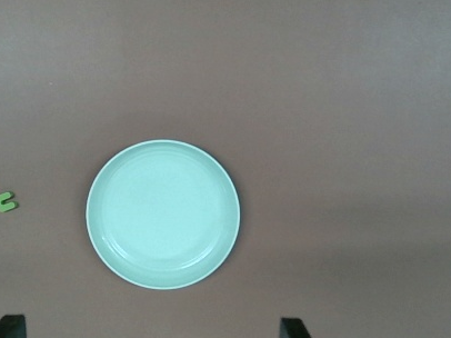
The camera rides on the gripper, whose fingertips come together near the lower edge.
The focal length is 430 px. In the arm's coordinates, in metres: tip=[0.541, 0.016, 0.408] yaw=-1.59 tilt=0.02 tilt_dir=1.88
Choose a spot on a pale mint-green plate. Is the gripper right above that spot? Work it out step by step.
Pale mint-green plate: at (163, 216)
Where the gripper would land: (180, 178)
Error right in the image ≈ -0.023 m
Error up in the image ≈ -0.050 m
Image right, in the arm's axes = (cos(yaw), sin(yaw)) = (cos(-1.59), sin(-1.59)) = (-0.019, -1.000)
Image up, in the arm's axes = (-sin(yaw), cos(yaw)) = (1.000, -0.019)
Move = error right × image right + error up × image up = -0.023 × (-0.019, -1.000) + (-0.050) × (1.000, -0.019) = (-0.050, 0.024) m
New position = tip + move = (0.541, 0.016) + (-0.050, 0.024) = (0.491, 0.040) m
Distance to move = √((-0.050)² + 0.024²) = 0.055 m
Lined up (within 0.02 m)? 0.055 ≥ 0.02, so no
